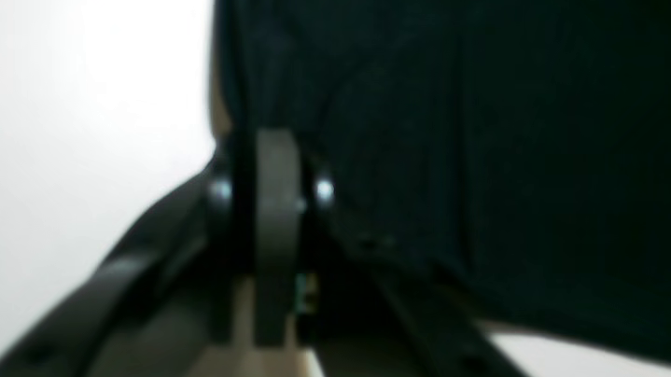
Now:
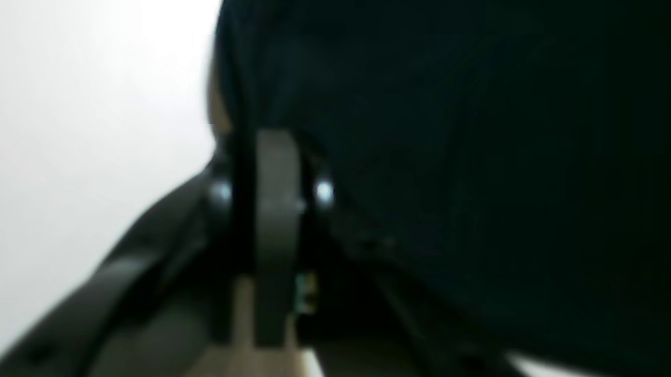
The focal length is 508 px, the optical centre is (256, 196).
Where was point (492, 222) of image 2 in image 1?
[460, 274]
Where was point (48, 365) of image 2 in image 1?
on the gripper
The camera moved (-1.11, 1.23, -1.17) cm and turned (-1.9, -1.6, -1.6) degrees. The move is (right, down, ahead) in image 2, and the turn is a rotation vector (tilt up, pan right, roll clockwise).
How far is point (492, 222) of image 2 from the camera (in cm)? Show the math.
Same point in image 1: (460, 274)
Lens distortion: small
With the camera's turn undone = (460, 274) rotated by (1.9, 1.6, 1.6) degrees = (474, 264)
Shift in y = 264 − 222 = 42 px
Pixels from centre = 264 − 196 = 68 px
Depth = (focal length × move down − pixels from centre × move ahead) / shift = (508 × 1.23 − 68 × (-1.17)) / 42 = (624.84 − (-79.56)) / 42 = 704.4 / 42 = 16.8 cm
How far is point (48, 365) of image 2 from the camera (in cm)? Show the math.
Same point in image 1: it moves with the camera, so can't triangulate
Depth by eye ≈ 6.0 cm
